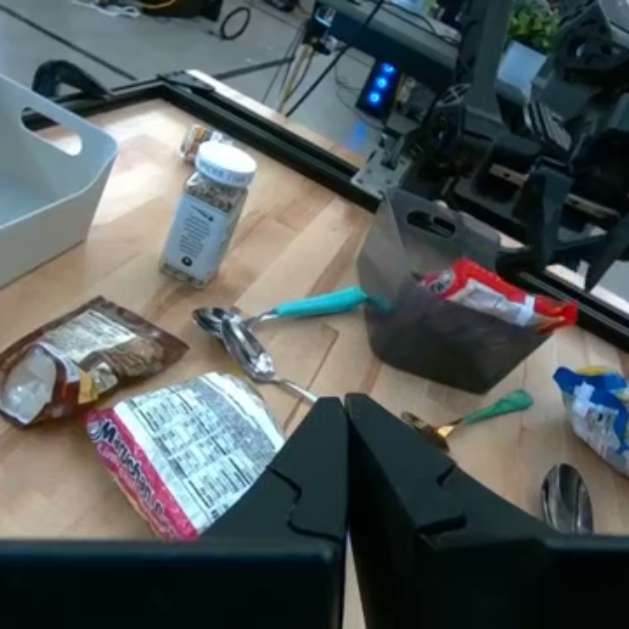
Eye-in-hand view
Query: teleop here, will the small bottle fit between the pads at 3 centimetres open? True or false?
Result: False.
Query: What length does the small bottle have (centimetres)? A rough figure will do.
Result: It's 11 centimetres long.
